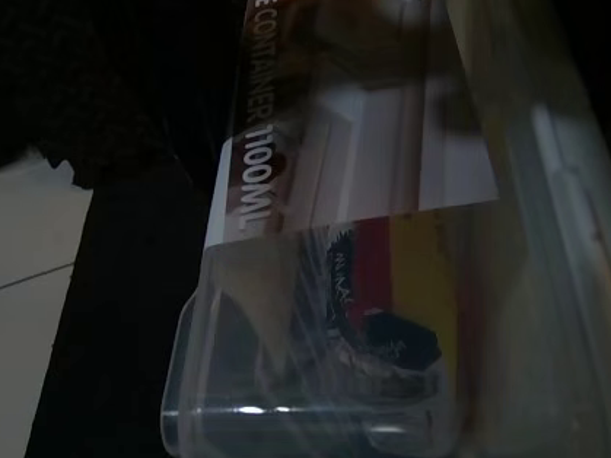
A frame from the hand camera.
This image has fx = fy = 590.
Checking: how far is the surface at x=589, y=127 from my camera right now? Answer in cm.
It's about 7.1 cm away.
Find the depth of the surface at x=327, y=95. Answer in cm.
Roughly 8.9 cm from the viewpoint.
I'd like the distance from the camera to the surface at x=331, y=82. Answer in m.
Maybe 0.091 m.
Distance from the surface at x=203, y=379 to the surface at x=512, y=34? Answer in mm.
About 62 mm.
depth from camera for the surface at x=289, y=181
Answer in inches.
Estimated at 3.2 in.
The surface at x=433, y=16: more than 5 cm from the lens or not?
yes
